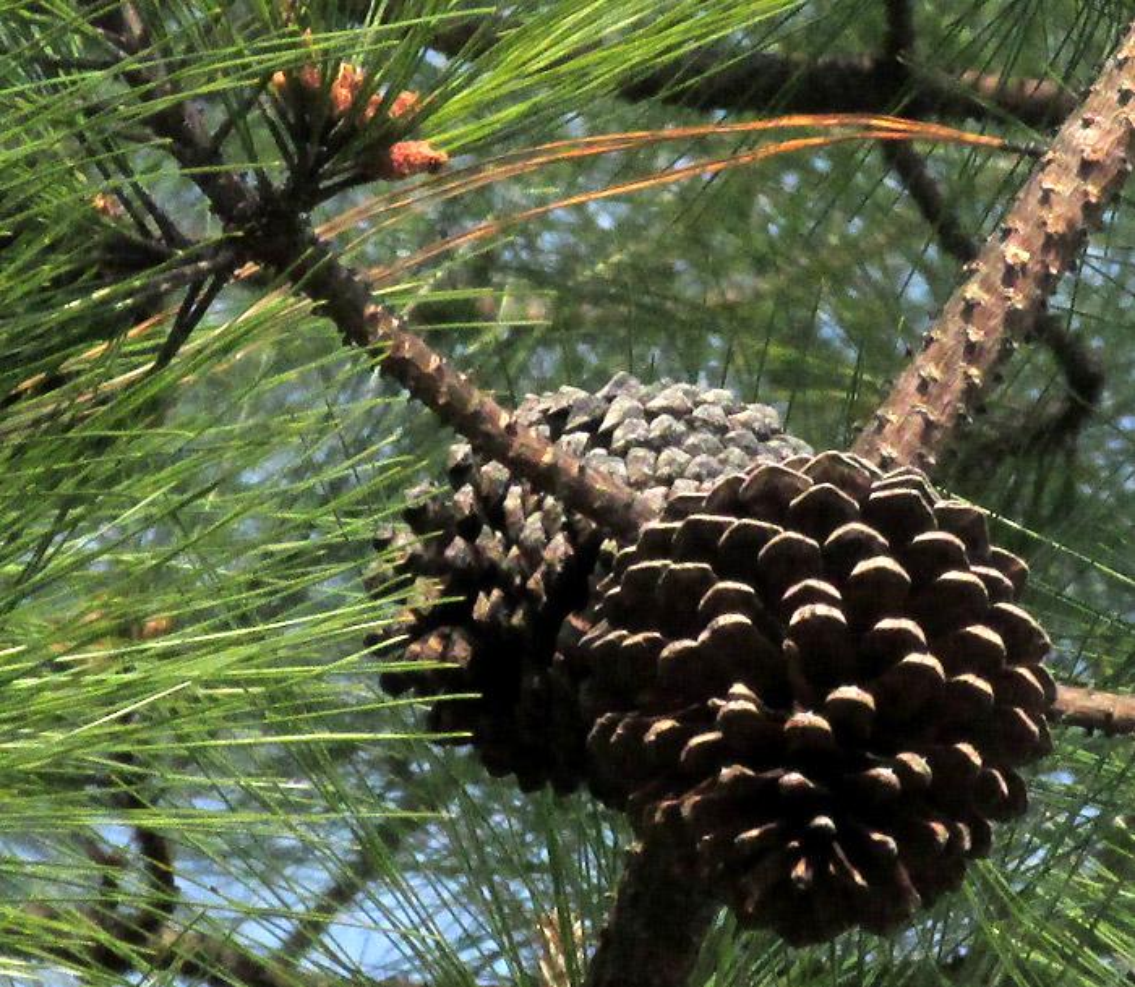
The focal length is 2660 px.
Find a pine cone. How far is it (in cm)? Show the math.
Pixel: (816, 691)
Edges: (753, 472), (889, 929)
Span in the image = √((889 − 753)² + (929 − 472)²) = 477 px
Physical span ≈ 8.9 cm
Depth = focal length × physical span ÷ span in the image = 2660 × 8.9 ÷ 477 = 49.6 cm
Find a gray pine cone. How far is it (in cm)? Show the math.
Pixel: (547, 564)
Edges: (430, 726), (680, 386)
Span in the image = √((680 − 430)² + (726 − 386)²) = 422 px
Physical span ≈ 8.9 cm
Depth = focal length × physical span ÷ span in the image = 2660 × 8.9 ÷ 422 = 56.1 cm
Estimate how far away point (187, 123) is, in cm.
48.5
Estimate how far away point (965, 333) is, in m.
0.557
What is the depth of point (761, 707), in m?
0.492
